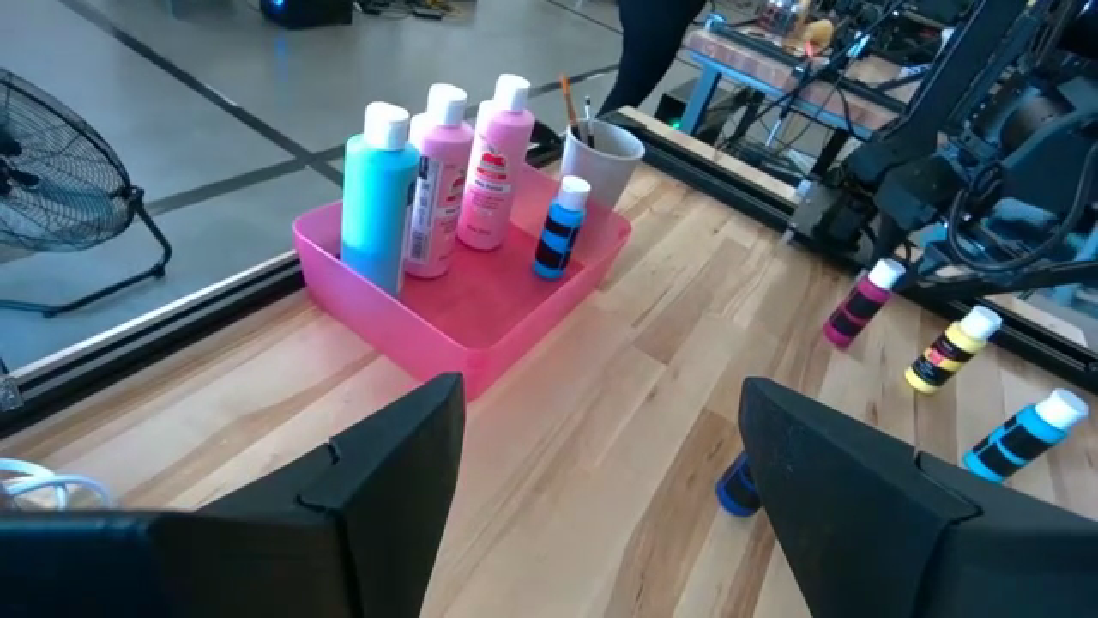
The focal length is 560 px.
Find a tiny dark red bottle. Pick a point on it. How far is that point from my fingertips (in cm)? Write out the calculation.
Where the fingertips would meet: at (604, 410), depth ≈ 11.0 cm
Tiny dark red bottle: at (870, 292), depth ≈ 55.9 cm
Forward = object depth − fingertip depth = 55.9 − 11.0 = 44.9 cm
Right of the fingertips ≈ 31.2 cm
Down from the fingertips ≈ -4.0 cm
Distance = √(forward² + right² + down²) = √(44.9² + 31.2² + (-4.0)²) = 54.8 cm
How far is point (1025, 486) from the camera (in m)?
0.51
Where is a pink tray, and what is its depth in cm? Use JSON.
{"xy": [467, 320], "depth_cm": 47.6}
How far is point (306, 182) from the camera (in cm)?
204.7
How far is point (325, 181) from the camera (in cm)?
209.0
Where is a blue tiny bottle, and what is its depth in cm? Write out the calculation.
Location: (383, 160)
Edge pixels: (343, 192), (411, 201)
Apparent size = √((411 − 343)² + (201 − 192)²) = 69 px
Physical size ≈ 4.7 cm
Depth = focal length × physical size / apparent size = 560 × 4.7 / 69 = 38.1 cm
